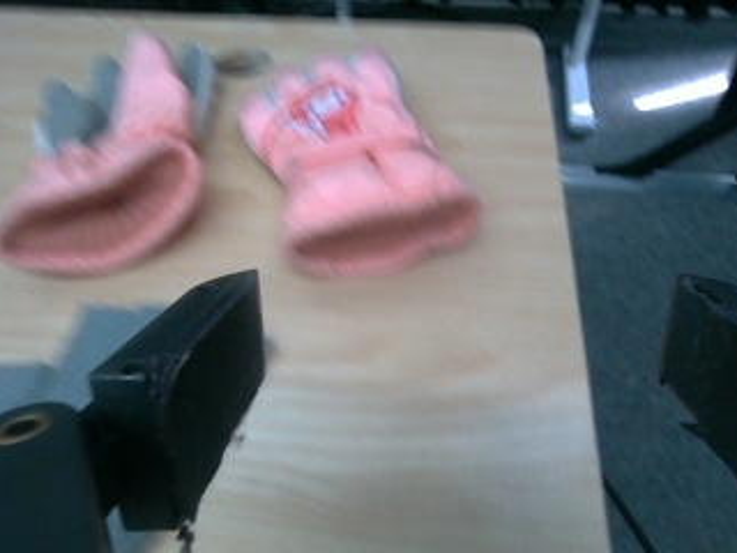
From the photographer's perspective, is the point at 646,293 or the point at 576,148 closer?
the point at 646,293

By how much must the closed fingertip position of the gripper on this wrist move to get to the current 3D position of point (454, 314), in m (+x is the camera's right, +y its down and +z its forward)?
(0.024, 0.012, 0.130)

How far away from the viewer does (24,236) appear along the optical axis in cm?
25.5

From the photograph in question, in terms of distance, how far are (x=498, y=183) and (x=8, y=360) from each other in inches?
10.64

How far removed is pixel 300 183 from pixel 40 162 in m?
0.160

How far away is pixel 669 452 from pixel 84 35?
946 millimetres

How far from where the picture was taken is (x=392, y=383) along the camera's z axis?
219 mm

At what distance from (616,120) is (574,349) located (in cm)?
135.0

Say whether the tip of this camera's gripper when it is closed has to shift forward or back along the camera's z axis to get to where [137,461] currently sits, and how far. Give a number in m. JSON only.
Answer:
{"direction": "back", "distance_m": 0.047}

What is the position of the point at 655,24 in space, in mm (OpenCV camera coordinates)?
(1045, -920, 1727)

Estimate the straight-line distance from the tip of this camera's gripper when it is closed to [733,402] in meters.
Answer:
0.056

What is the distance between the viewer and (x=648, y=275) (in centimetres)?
99.7

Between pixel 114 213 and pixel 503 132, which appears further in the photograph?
pixel 503 132

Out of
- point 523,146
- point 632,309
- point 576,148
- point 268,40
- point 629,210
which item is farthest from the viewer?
point 576,148

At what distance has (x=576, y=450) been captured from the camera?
193mm

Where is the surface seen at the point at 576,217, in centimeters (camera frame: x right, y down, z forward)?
(48.3, -13.6, 111.9)

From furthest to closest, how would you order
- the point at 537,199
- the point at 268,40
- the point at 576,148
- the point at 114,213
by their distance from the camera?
the point at 576,148 > the point at 268,40 > the point at 537,199 > the point at 114,213

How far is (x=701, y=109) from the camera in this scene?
4.455 feet

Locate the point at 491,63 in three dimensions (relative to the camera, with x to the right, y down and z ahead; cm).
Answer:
(10.1, -17.5, 40.2)

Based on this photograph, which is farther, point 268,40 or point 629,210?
point 629,210

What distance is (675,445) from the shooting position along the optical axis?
771 millimetres

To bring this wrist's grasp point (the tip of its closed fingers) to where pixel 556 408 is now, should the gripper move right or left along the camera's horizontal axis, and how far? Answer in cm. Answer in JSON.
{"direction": "right", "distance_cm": 6.1}

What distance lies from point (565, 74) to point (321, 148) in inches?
57.59

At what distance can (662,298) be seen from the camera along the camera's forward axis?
3.143 feet

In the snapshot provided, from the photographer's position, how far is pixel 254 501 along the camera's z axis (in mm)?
193

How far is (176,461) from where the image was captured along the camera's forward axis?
6.5cm

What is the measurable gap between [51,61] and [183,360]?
494 mm
